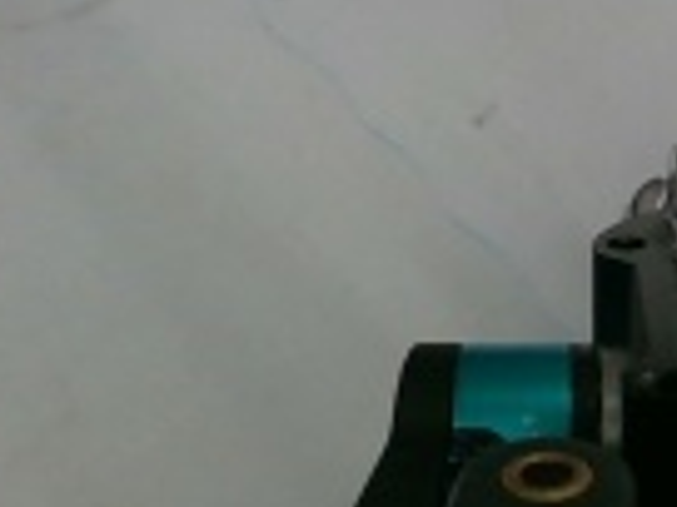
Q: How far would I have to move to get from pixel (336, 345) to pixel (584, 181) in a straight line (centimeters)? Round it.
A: The distance is about 4 centimeters.
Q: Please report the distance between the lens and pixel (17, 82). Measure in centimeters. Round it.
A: 18 centimeters or so.
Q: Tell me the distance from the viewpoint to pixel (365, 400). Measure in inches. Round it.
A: 6 inches or so.
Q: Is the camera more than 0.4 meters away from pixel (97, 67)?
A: Nope
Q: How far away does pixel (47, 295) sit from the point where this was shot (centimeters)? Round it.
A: Maybe 16 centimeters.
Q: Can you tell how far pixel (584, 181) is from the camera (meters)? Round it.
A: Pixel (584, 181) sits about 0.15 meters away.
